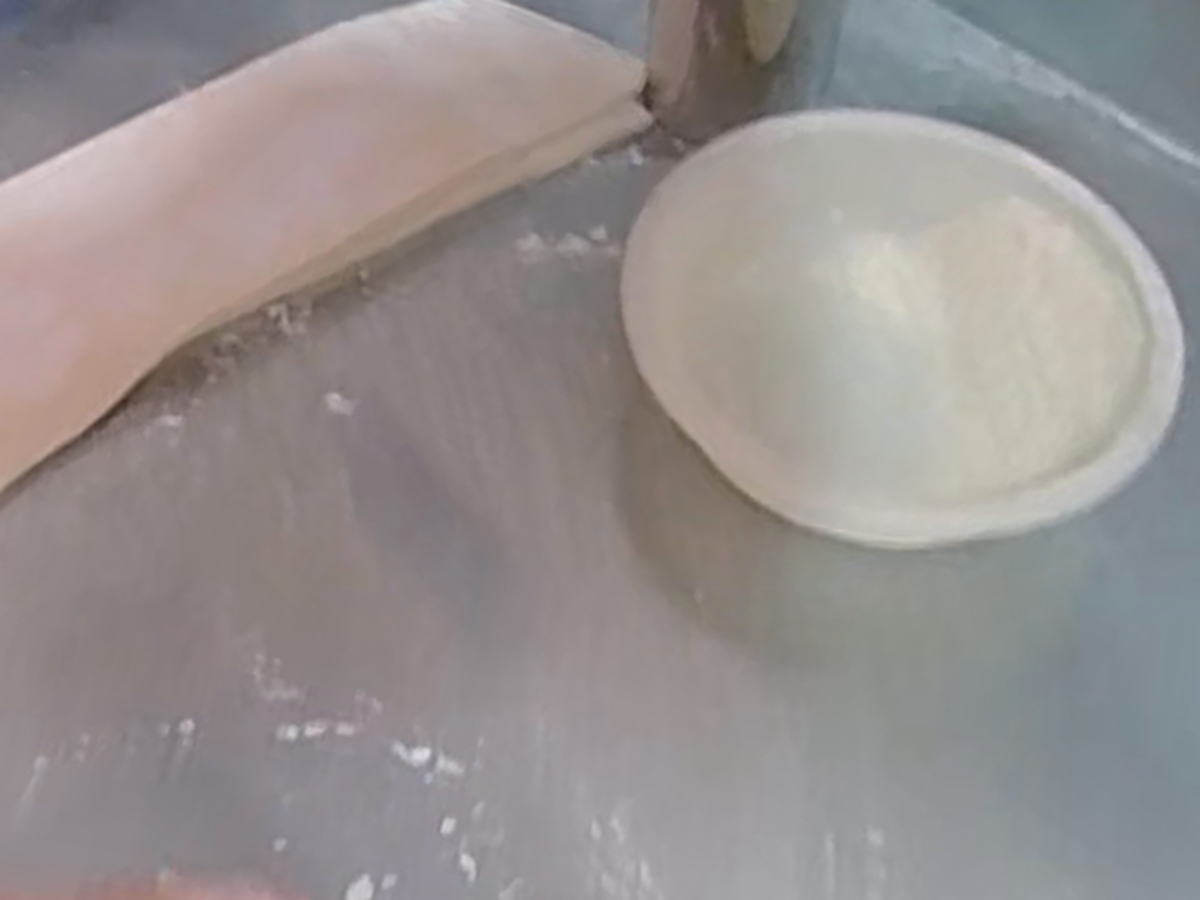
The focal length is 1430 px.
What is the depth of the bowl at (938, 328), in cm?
54.5
